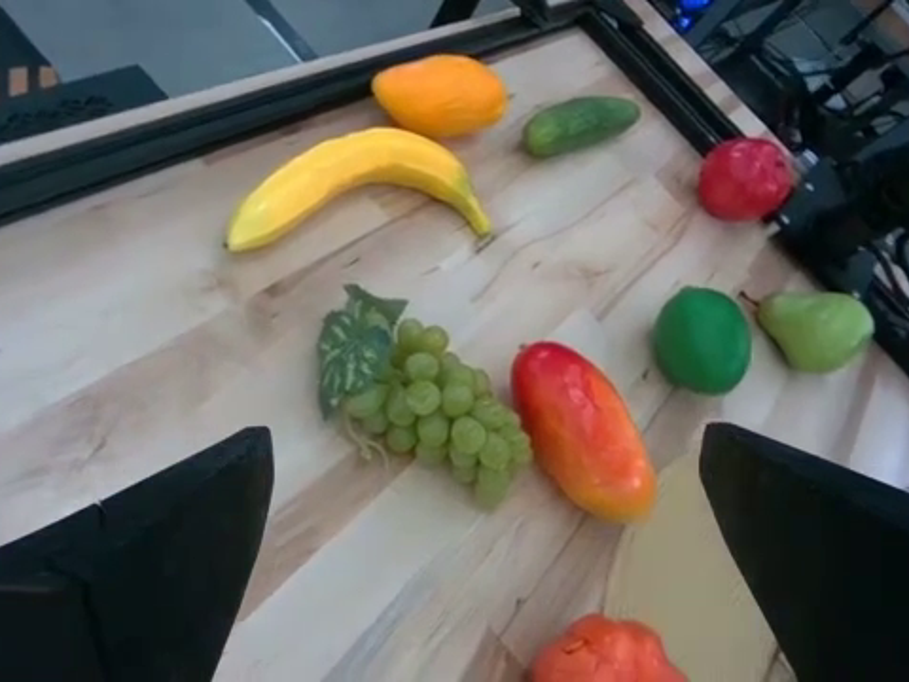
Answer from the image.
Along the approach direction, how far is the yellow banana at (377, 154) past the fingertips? Roughly 32.8 cm
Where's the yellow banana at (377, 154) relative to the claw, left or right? Left
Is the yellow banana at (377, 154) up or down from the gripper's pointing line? Up
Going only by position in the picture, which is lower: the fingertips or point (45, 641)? Point (45, 641)
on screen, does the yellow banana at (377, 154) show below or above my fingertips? Above
